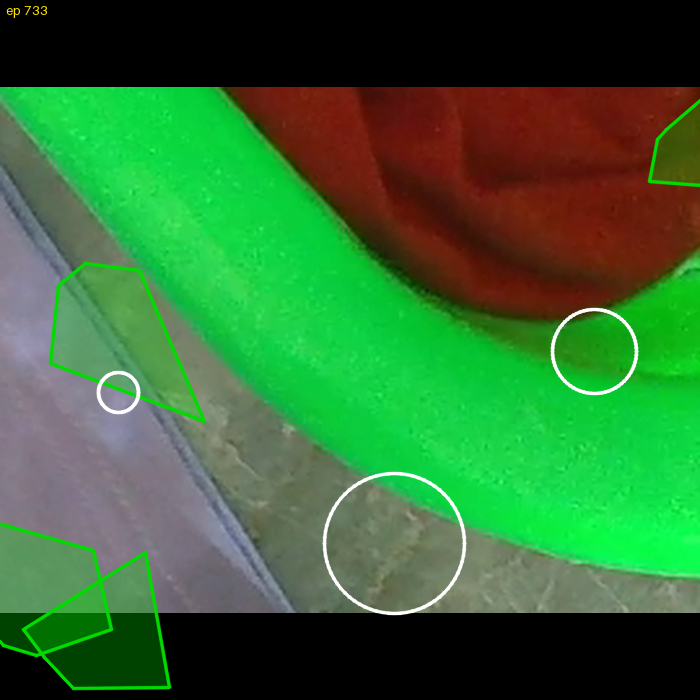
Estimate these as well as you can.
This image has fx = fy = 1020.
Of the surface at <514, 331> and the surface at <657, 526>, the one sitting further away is the surface at <514, 331>.
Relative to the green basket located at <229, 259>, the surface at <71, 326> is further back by 93 millimetres.
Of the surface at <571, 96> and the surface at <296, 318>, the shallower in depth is the surface at <296, 318>.
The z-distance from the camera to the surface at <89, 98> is 101 millimetres.
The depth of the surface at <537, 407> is 102 millimetres.
